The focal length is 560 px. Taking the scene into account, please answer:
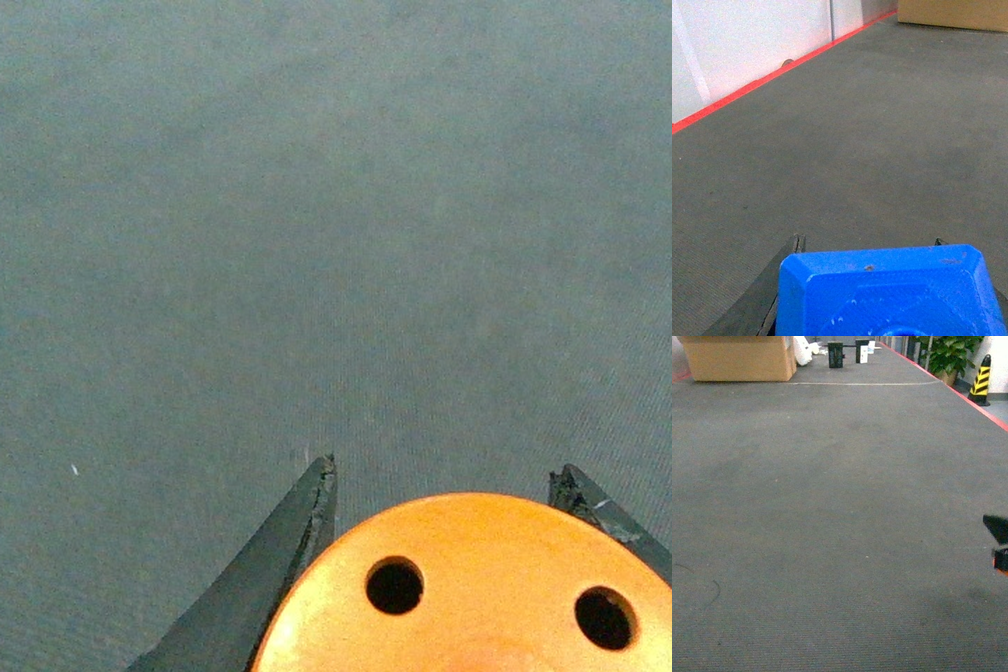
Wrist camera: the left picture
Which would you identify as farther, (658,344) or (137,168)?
(137,168)

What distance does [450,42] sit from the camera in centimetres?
50.3

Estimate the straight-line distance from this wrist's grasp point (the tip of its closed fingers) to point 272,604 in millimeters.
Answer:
38

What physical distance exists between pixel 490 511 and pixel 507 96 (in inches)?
16.73

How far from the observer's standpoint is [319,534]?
90mm

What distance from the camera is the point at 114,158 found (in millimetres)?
408

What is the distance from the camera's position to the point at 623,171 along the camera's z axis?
1.122 ft

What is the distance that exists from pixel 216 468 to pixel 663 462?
17.4 cm

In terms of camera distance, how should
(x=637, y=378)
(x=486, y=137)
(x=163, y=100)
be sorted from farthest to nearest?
(x=163, y=100)
(x=486, y=137)
(x=637, y=378)

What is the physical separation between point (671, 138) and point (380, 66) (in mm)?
242

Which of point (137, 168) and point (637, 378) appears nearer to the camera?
point (637, 378)

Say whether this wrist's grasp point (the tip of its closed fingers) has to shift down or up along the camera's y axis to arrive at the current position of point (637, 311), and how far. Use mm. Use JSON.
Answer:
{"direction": "up", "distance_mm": 37}

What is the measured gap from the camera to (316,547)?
0.314 feet

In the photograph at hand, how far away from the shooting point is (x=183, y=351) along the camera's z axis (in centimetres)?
27.0

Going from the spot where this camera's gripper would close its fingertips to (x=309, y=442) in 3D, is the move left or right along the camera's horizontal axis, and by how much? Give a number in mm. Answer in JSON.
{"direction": "left", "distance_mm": 26}

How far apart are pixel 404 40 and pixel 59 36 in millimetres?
357

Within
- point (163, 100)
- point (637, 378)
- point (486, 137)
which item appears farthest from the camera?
point (163, 100)

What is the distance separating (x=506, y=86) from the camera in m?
0.436

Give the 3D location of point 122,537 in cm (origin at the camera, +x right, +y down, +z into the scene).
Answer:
(-7.8, 7.5, 20.9)

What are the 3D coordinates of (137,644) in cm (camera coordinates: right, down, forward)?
(-6.4, 10.1, 18.3)

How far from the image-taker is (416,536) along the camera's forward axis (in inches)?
2.60

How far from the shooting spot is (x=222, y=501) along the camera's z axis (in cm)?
21.4

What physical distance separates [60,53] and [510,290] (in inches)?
20.40

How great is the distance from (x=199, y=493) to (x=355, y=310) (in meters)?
0.113

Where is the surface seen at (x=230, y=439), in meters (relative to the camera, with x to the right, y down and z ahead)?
(-0.044, 0.043, 0.233)

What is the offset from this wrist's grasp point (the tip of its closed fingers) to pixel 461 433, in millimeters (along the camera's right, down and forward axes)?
(35, 15, 123)

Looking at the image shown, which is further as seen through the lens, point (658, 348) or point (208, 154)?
point (208, 154)
